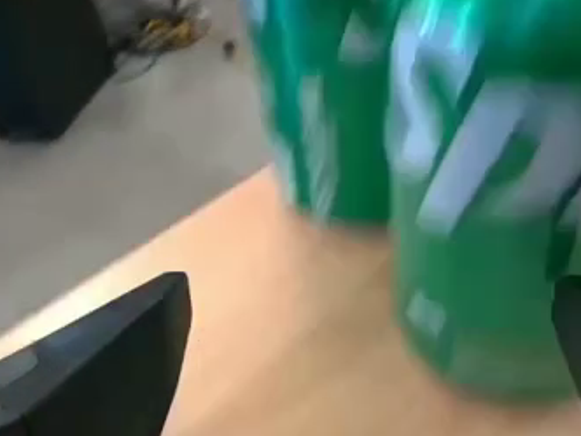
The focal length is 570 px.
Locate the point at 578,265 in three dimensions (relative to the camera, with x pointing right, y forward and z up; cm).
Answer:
(5.8, 11.1, -0.9)

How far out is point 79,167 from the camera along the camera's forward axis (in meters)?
2.05

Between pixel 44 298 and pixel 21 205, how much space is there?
481 mm

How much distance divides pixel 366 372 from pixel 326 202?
0.193 ft

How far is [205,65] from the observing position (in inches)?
98.21

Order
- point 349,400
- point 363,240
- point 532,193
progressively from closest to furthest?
1. point 532,193
2. point 349,400
3. point 363,240

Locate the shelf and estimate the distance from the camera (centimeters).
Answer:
(282,352), 17.1 centimeters

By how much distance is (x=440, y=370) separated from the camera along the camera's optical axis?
15.3 centimetres

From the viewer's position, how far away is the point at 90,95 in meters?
2.40

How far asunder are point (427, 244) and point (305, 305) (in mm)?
71

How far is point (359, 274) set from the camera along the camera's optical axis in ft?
0.62

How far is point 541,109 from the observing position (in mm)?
86

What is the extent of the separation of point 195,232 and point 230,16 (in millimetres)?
2826

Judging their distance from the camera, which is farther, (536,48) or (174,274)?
(174,274)

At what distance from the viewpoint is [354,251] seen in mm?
197

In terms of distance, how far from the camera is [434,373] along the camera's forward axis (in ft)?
0.52

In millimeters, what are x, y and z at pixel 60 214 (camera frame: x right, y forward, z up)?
(-734, 1856, 13)

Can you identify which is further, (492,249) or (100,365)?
(492,249)
